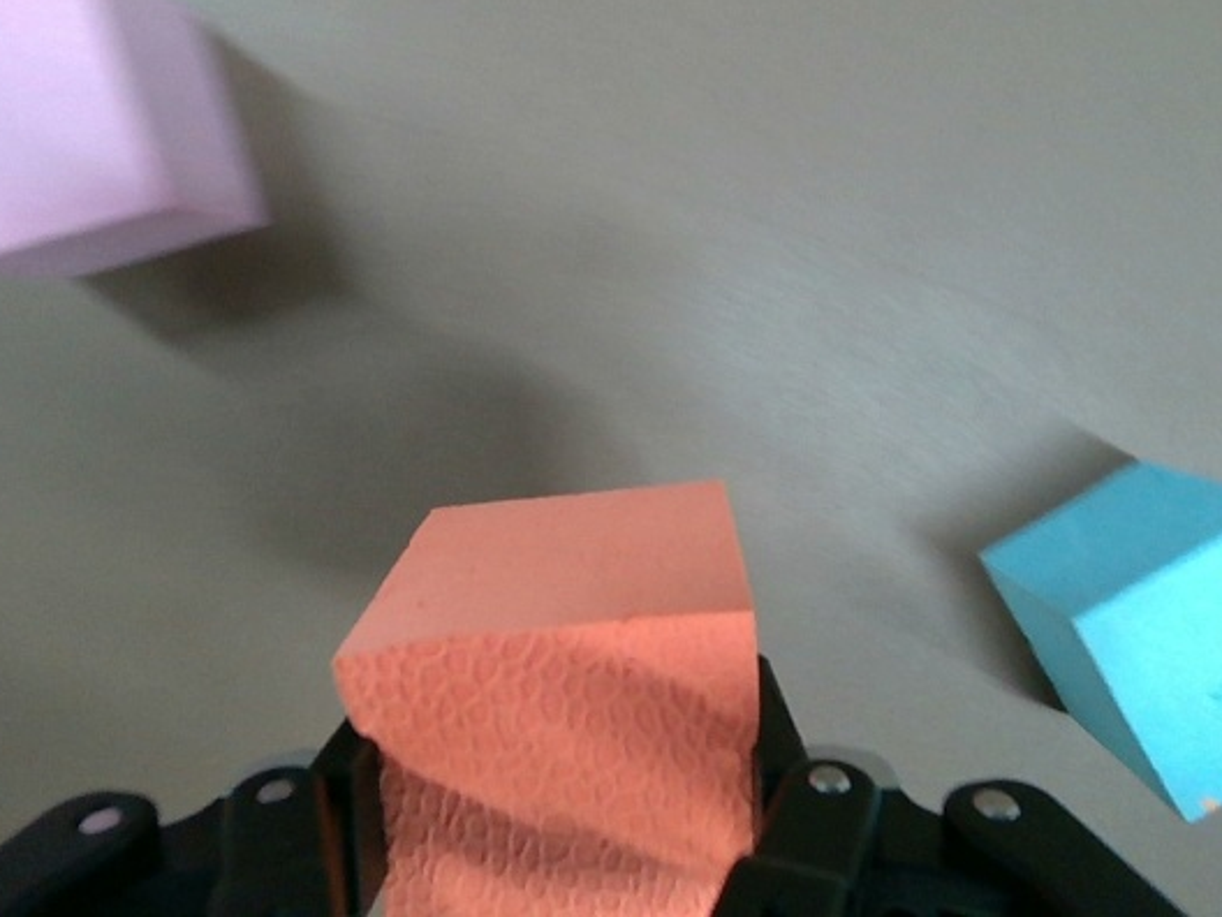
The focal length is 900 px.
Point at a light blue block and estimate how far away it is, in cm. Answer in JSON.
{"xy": [1174, 605], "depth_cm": 21.7}
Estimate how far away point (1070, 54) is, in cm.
26.2
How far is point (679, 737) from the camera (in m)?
0.122
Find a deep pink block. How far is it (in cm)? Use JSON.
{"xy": [63, 123], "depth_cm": 20.2}
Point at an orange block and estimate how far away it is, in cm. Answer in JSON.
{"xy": [547, 668], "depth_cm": 12.1}
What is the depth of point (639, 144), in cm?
26.2
